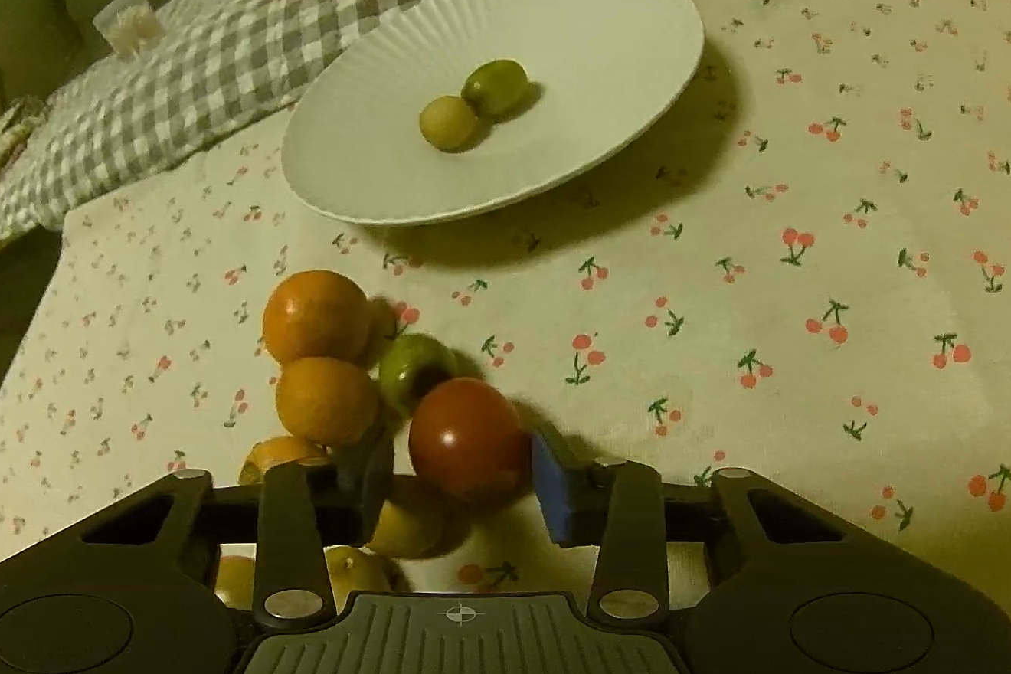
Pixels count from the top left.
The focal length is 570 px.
Input: In this photo, which edge of the yellow fruit at pixel 328,400 faces toward the green fruit at pixel 498,86: right or left?
A: right
B: left
Output: A
Input: To set a cup down right next to the yellow fruit at pixel 328,400, which side of the image should it go on, left or right?
A: left
B: right
Output: A
Input: Calling sorted(objects, key=lambda o: o.y) on pixel coordinates with y pointing down, which is last, the yellow fruit at pixel 328,400 or the green fruit at pixel 498,86?
A: the yellow fruit
B: the green fruit
Output: A
